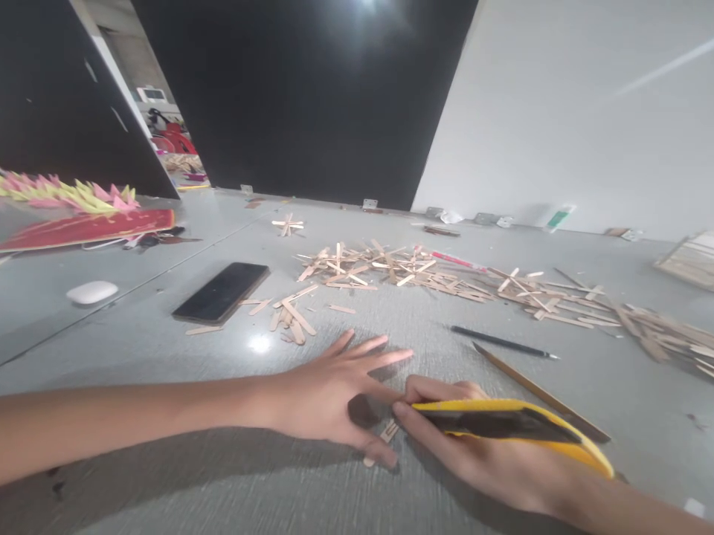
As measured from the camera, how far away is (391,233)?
0.636 meters

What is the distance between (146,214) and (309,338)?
0.724 metres

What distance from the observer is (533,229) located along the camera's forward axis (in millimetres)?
740

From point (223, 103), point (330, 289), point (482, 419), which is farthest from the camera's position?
point (223, 103)

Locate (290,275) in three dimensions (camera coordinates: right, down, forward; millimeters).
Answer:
(-126, 20, 434)

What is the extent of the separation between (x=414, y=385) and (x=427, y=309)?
188 mm

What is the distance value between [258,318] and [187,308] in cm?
10.9

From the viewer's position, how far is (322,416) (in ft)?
0.662

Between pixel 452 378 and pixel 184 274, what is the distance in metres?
0.481

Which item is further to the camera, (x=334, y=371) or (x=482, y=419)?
(x=334, y=371)

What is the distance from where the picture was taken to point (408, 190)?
0.750 metres

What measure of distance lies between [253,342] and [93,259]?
42.5 centimetres

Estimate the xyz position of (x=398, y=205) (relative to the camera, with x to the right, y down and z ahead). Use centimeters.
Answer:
(13.9, -28.1, 79.3)

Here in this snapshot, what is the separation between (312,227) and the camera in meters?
0.636

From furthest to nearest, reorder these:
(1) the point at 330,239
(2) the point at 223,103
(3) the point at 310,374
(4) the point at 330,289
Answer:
1. (2) the point at 223,103
2. (1) the point at 330,239
3. (4) the point at 330,289
4. (3) the point at 310,374

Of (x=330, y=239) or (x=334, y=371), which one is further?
(x=330, y=239)

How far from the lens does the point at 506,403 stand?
15.2 cm

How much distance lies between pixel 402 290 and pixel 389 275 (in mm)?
50

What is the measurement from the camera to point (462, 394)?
197 mm

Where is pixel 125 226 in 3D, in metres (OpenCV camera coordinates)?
(-0.633, -0.150, 0.601)

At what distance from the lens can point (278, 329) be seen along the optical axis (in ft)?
1.065

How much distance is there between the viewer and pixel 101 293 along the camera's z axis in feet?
1.154

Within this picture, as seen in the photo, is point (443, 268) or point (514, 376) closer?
point (514, 376)
